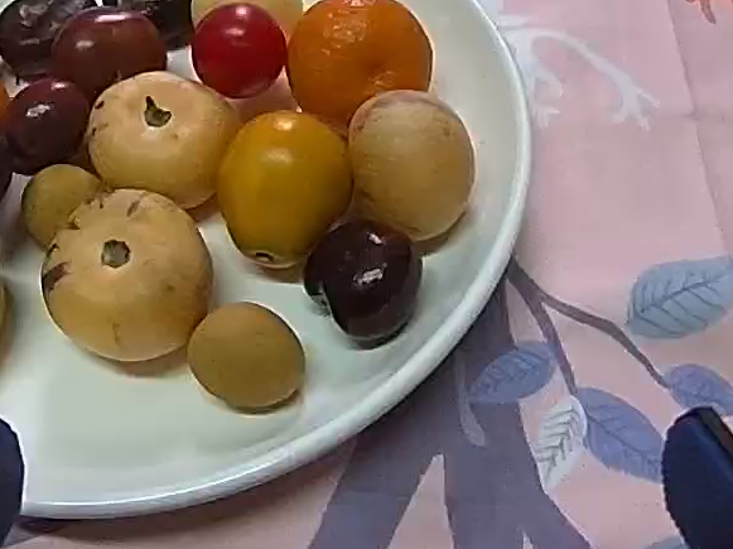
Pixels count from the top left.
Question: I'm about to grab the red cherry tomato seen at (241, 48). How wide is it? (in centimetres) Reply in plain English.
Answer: I'd estimate 2.9 cm.

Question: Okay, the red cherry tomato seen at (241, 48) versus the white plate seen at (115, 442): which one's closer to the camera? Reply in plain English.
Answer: The white plate is closer.

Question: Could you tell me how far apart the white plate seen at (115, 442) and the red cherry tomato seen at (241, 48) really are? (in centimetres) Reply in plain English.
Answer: Just about 12.0 cm.

